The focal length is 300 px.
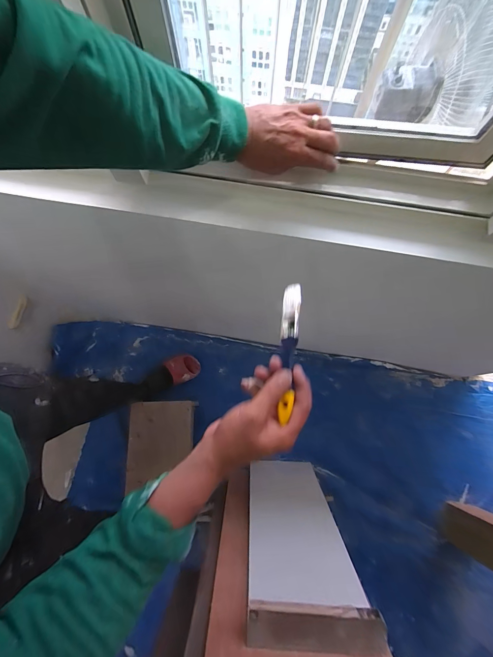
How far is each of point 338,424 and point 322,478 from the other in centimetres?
22.5

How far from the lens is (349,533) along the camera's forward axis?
3.682ft

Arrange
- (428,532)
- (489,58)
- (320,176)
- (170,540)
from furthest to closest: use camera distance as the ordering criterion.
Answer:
(428,532)
(489,58)
(320,176)
(170,540)

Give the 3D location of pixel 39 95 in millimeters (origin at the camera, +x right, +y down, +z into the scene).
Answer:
(-158, -178, 228)

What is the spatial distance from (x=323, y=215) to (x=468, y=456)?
4.237ft

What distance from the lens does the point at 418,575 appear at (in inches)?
45.92

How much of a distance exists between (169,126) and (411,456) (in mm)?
1423

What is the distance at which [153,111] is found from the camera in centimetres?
29.4

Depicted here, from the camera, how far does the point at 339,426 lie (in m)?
1.270

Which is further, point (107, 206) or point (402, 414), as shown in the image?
point (402, 414)

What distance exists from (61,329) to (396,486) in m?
1.533

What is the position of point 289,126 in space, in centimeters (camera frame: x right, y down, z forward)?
(5.4, -25.5, 37.8)

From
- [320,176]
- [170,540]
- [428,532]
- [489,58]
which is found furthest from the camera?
[428,532]

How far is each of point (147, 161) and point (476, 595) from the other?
5.787ft

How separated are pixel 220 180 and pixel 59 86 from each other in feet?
0.897

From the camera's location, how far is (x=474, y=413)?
1272mm

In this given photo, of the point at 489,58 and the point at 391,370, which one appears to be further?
the point at 391,370

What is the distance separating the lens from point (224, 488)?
1145 millimetres

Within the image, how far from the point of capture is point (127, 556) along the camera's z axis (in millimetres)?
285

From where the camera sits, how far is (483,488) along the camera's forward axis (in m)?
1.202

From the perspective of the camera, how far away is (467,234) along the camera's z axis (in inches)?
19.03

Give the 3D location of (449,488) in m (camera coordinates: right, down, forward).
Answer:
(0.814, 0.642, 1.197)

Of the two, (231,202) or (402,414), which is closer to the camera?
(231,202)
